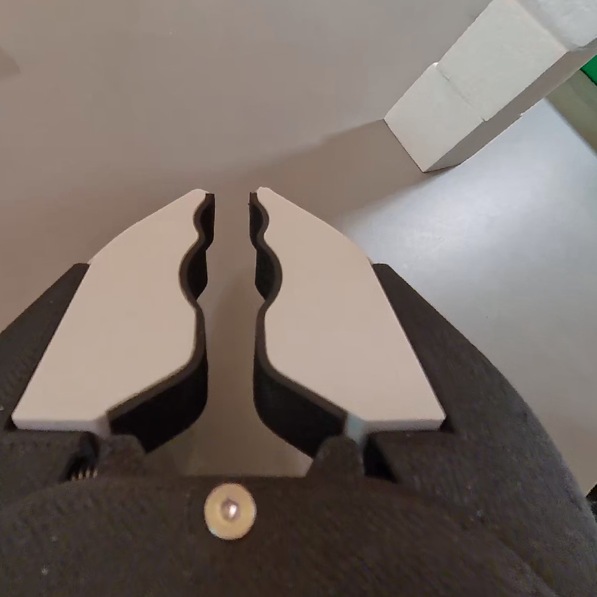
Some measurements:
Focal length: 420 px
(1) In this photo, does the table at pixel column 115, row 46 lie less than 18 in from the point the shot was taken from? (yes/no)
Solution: yes
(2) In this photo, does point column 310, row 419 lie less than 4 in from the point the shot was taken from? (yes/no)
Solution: yes
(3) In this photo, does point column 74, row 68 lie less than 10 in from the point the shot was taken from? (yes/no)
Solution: yes
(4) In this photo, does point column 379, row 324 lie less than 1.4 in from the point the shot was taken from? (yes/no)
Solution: no
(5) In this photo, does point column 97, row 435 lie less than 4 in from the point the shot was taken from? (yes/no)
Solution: yes
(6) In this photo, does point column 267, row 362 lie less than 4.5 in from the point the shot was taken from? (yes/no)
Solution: yes
